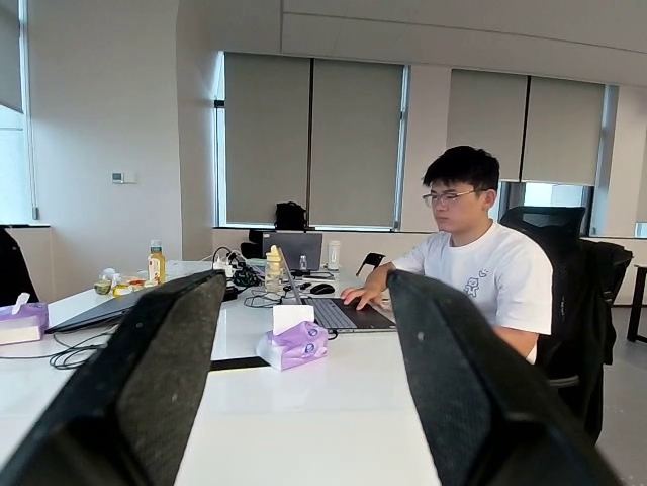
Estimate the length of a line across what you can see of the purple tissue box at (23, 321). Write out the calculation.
Actual span ≈ 8.5 cm
Endpoints: (22, 304), (25, 342)
Span in pixels = sqrt((25 - 22)^2 + (342 - 304)^2) = 38 px
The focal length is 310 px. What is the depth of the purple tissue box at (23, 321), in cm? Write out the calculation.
Distance = focal length * actual span / span in pixels = 310 * 8.5 / 38 = 69.3 cm
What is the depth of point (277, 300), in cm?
106.2
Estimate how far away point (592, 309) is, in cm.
95.6
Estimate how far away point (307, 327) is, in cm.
62.0
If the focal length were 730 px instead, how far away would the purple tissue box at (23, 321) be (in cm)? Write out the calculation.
Distance = focal length * actual span / span in pixels = 730 * 8.5 / 38 = 163.3 cm
